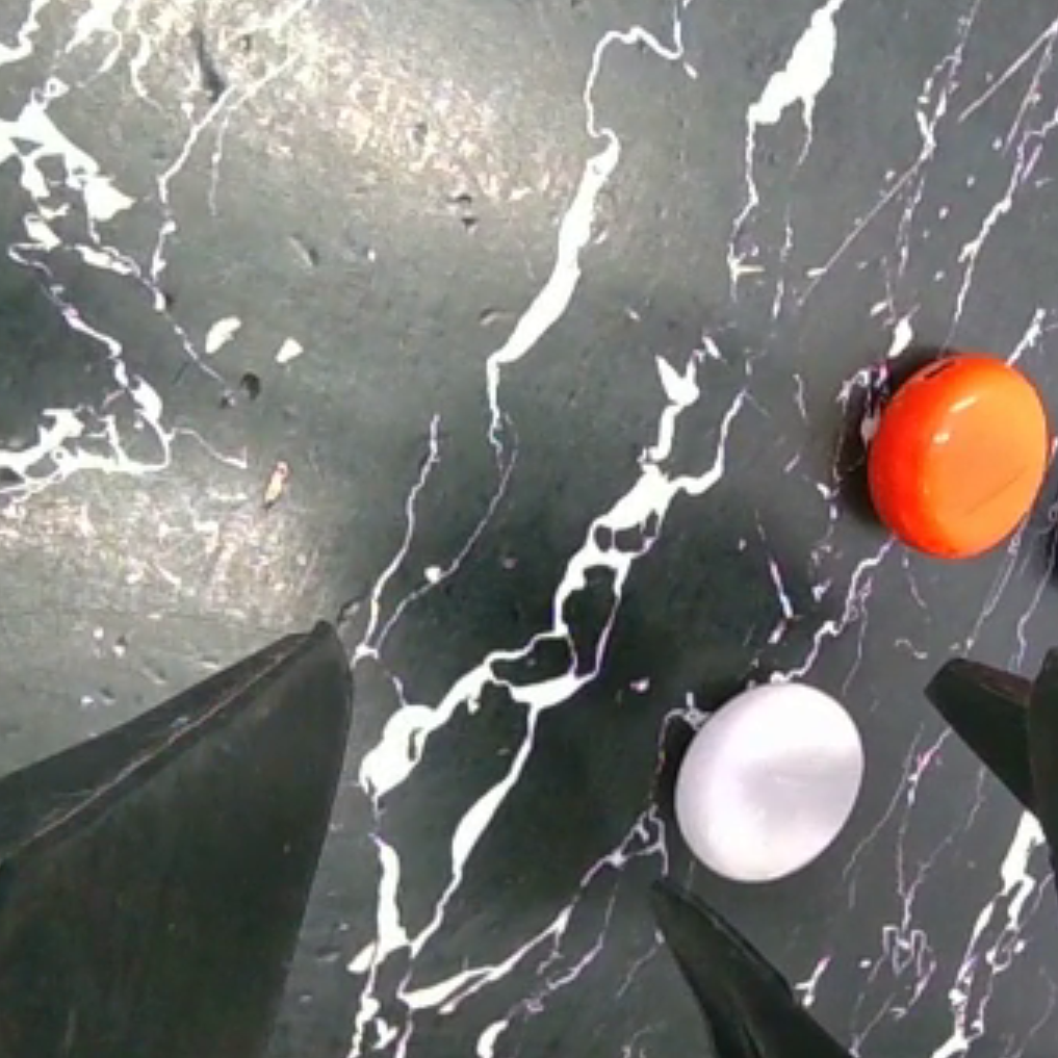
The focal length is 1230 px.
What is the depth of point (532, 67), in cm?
22.2
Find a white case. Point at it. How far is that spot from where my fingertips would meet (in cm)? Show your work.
Where the fingertips would meet: at (680, 648), depth ~ 14.9 cm
White case: at (769, 778), depth ~ 28.8 cm
Forward = object depth - fingertip depth = 28.8 - 14.9 = 13.9 cm
Right of the fingertips ~ 1.9 cm
Down from the fingertips ~ 4.8 cm
Total distance = sqrt(forward**2 + right**2 + down**2) = sqrt(13.9**2 + 1.9**2 + 4.8**2) = 14.8 cm
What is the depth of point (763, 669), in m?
0.299
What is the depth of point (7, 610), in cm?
20.1
